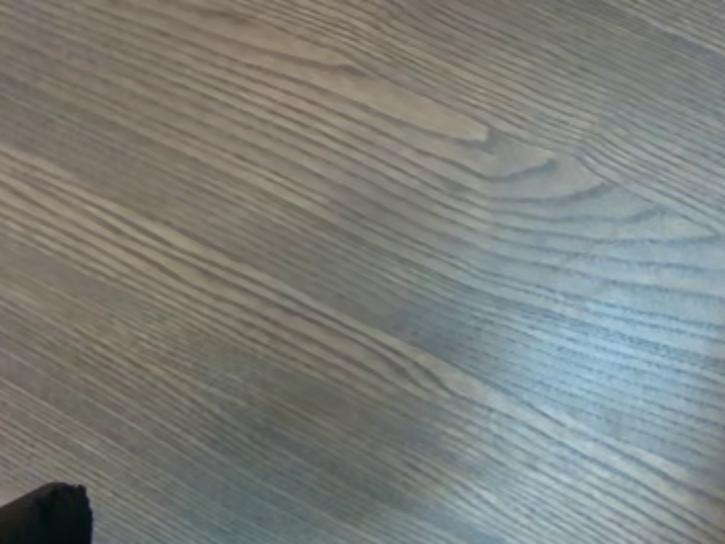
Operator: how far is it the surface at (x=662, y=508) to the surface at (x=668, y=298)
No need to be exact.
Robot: 0.11 meters
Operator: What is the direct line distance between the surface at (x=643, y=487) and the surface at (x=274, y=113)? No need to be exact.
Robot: 0.28 meters
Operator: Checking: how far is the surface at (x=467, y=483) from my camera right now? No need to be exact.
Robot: 0.34 meters
